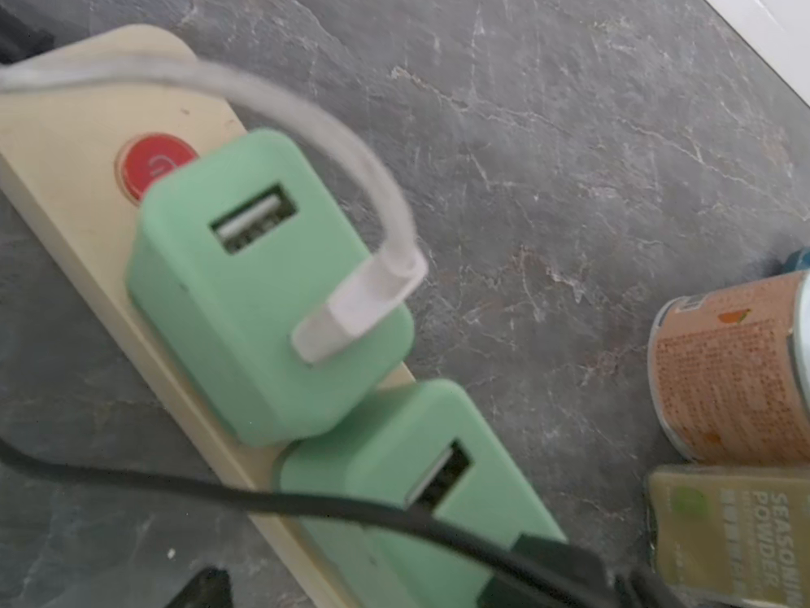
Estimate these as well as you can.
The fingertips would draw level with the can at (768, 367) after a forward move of 0.102 m.
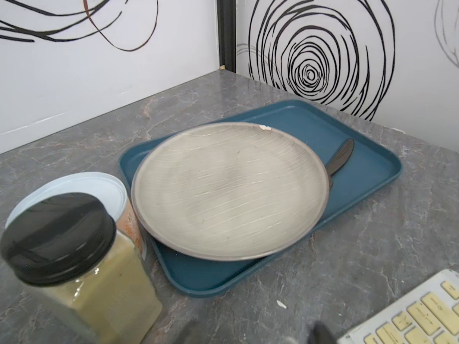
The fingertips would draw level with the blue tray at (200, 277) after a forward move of 0.090 m.
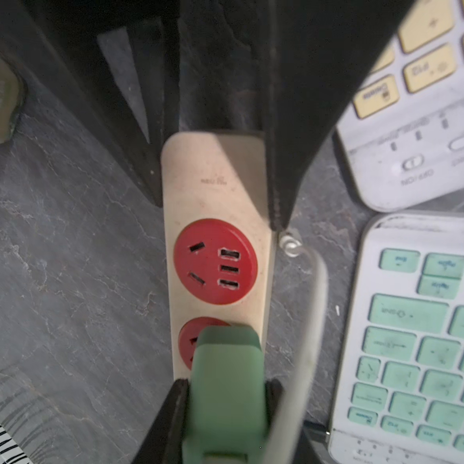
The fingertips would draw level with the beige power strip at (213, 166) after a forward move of 0.034 m.
